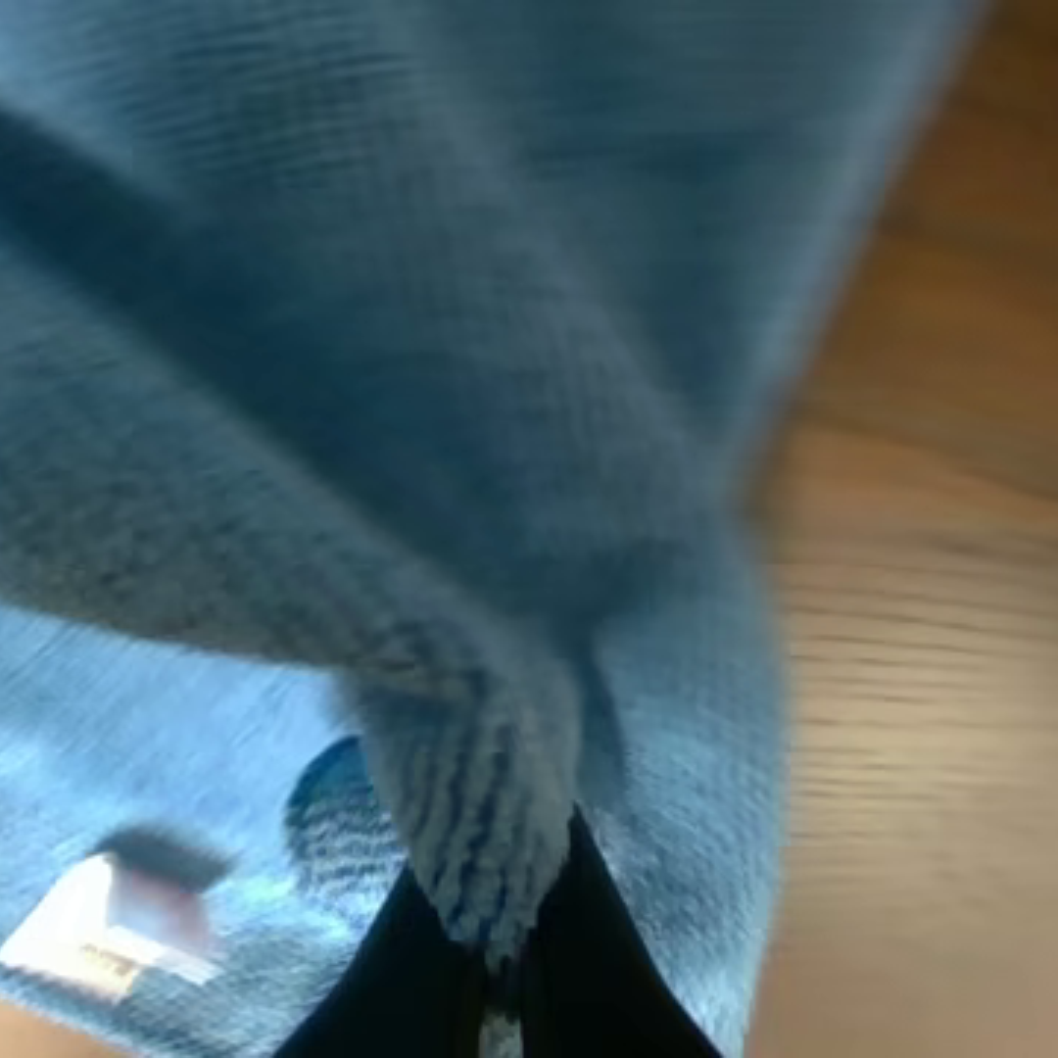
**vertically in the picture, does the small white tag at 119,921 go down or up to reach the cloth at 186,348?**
up

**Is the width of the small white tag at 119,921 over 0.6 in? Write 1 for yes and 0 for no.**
1

